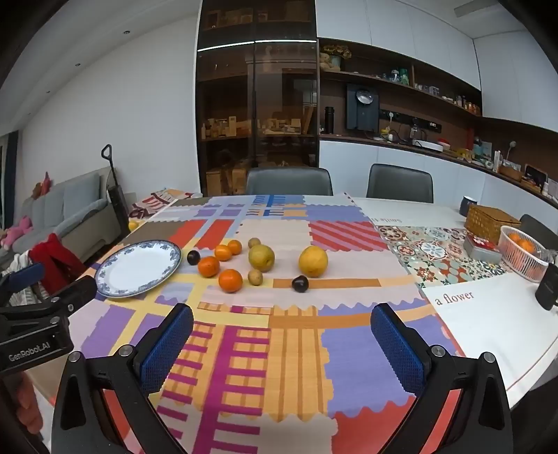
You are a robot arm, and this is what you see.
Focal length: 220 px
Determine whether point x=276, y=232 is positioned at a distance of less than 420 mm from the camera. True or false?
false
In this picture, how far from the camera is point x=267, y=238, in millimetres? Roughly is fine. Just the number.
530
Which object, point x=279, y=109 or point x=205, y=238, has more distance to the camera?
point x=279, y=109
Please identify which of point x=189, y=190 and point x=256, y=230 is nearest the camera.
point x=256, y=230
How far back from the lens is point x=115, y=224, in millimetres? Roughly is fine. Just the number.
1827
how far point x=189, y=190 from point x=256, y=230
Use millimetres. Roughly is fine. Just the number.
1536
